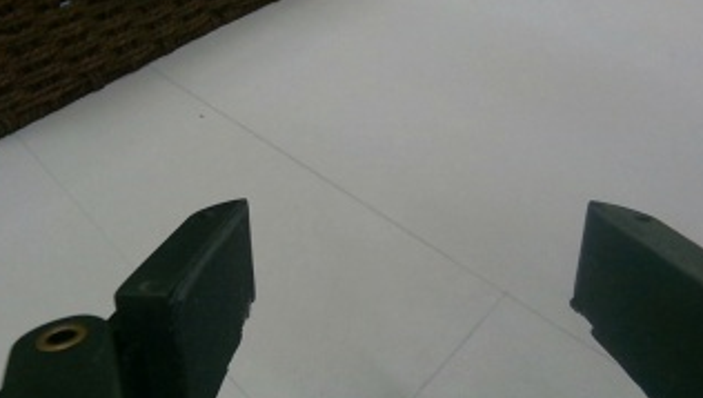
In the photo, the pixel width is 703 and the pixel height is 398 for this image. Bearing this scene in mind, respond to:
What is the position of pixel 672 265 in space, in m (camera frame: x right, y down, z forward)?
(0.050, 0.010, 0.072)

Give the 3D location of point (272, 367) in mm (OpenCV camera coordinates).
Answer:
(-28, 61, 175)

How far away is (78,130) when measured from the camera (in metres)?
0.294

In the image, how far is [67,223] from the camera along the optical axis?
23.9 centimetres

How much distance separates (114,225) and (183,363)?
187 mm

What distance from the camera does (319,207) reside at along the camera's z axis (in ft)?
0.745

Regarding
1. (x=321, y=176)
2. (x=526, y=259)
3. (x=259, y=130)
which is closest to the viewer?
(x=526, y=259)

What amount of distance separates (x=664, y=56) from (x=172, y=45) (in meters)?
0.317

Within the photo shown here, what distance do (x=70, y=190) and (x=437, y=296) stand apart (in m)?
0.197

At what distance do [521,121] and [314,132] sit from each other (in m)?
0.111

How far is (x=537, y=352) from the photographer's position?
0.166 meters

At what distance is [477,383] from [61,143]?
26.3 centimetres

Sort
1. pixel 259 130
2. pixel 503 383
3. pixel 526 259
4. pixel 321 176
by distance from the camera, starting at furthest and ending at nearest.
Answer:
1. pixel 259 130
2. pixel 321 176
3. pixel 526 259
4. pixel 503 383

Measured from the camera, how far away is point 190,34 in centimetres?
35.0

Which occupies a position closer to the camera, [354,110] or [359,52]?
[354,110]

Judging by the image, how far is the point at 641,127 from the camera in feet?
0.781

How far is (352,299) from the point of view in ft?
0.625

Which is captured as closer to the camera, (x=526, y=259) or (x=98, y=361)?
(x=98, y=361)

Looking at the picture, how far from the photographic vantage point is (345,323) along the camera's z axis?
0.183 metres

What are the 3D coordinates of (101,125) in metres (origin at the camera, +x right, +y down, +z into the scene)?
(-0.149, -0.044, 0.295)

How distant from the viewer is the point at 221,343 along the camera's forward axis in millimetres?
84

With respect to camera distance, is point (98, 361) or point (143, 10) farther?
point (143, 10)

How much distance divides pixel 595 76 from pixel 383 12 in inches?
6.16
